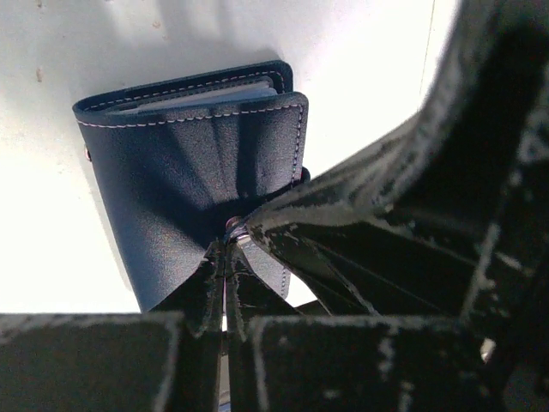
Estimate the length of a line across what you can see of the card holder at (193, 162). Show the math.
Actual size ≈ 7.5 cm
Edge pixels: (105, 207), (304, 143)
Apparent size = √((304 − 105)² + (207 − 143)²) = 209 px
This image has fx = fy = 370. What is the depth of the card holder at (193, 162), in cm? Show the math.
Depth = focal length × actual size / apparent size = 370 × 7.5 / 209 = 13.3 cm
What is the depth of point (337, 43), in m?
0.13
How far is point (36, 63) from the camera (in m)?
0.11
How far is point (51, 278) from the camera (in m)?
0.16
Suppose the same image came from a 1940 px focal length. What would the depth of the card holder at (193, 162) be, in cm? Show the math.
Depth = focal length × actual size / apparent size = 1940 × 7.5 / 209 = 69.6 cm
